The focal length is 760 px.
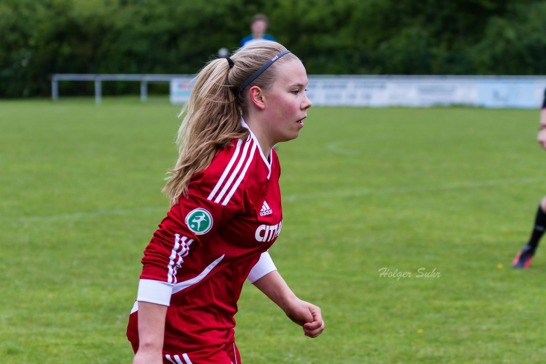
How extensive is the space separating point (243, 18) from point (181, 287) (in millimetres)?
52101

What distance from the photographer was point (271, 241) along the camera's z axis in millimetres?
2611

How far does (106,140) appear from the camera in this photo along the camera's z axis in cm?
1784

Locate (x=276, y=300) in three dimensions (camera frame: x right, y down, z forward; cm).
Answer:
(1, 45, 290)

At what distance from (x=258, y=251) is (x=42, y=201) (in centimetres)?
749

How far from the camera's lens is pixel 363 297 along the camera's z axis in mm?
5566

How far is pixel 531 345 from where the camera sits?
14.8 ft

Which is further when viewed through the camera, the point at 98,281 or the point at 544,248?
the point at 544,248

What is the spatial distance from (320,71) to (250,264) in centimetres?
4537

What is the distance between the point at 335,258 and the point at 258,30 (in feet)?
25.9

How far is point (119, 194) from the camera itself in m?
10.1

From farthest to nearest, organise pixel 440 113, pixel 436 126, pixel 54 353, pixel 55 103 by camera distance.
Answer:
pixel 55 103
pixel 440 113
pixel 436 126
pixel 54 353

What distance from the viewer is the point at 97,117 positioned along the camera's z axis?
86.4 feet

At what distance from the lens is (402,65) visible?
44.5 metres

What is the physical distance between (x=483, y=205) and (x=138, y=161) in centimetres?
666

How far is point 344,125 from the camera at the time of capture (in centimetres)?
2247

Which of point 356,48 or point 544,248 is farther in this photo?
point 356,48

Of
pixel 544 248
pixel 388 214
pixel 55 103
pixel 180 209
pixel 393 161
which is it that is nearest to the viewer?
pixel 180 209

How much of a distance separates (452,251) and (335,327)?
2.52m

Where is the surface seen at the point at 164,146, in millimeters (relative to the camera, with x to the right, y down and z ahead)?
(-2362, -770, 16641)

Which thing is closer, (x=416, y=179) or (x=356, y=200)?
(x=356, y=200)

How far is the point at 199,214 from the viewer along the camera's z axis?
2.25 metres

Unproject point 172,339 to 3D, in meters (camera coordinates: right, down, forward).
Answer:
(-0.32, 0.50, 2.41)
